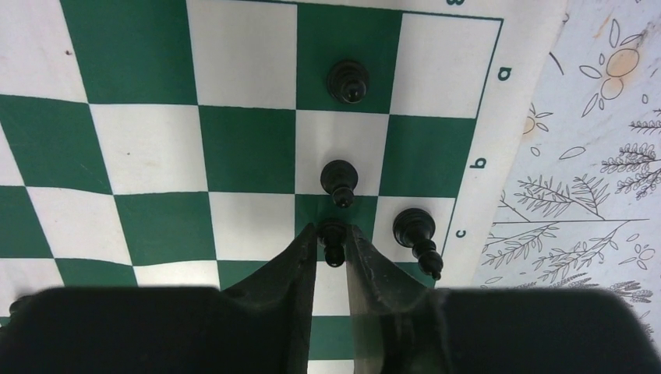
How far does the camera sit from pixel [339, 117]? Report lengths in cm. 13.3 centimetres
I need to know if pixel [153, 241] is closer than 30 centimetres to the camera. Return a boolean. true
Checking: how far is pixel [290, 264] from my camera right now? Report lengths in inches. 3.7 inches
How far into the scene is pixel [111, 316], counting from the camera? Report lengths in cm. 3.2 centimetres
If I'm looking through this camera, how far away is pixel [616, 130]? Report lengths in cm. 14.6 centimetres
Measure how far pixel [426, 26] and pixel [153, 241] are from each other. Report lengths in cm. 14.4 centimetres
